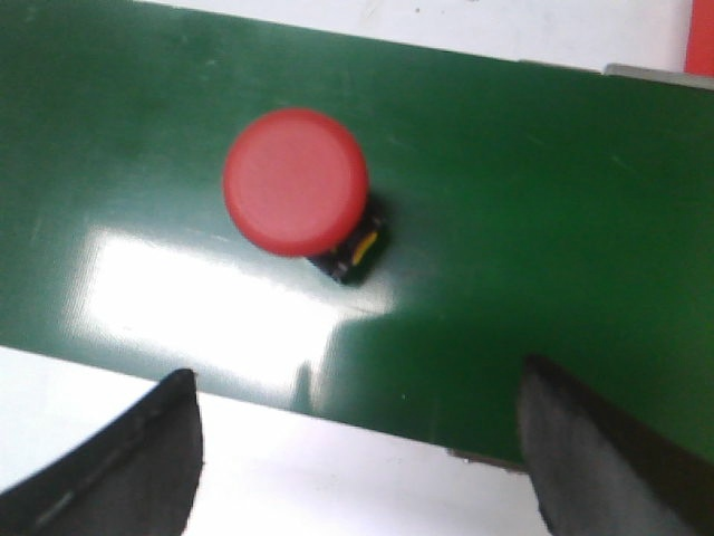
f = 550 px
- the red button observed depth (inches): 5
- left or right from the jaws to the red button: left
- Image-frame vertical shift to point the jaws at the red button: up
